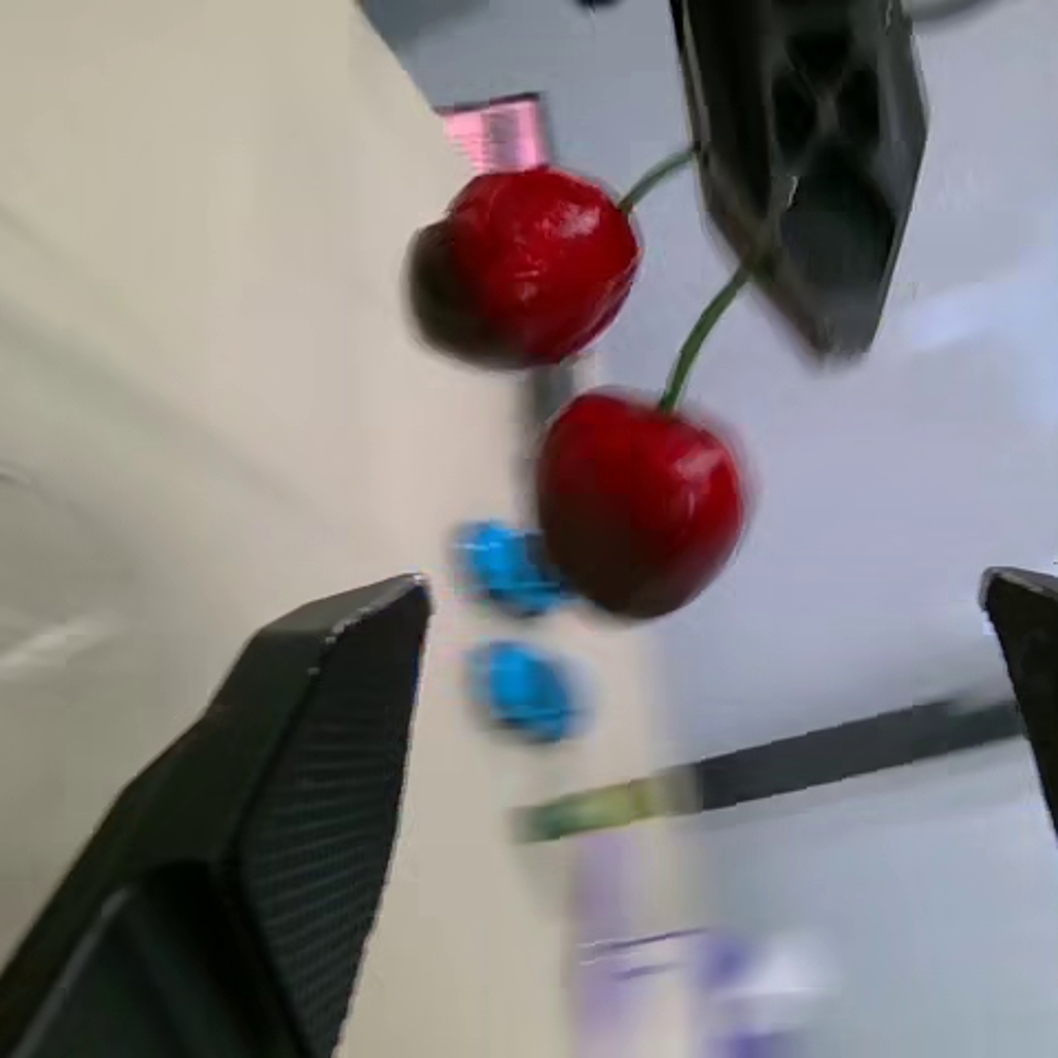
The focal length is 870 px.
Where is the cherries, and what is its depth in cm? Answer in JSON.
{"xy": [635, 501], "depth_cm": 10.2}
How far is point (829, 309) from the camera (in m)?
0.10
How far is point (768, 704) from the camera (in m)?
0.83
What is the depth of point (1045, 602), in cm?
8.8
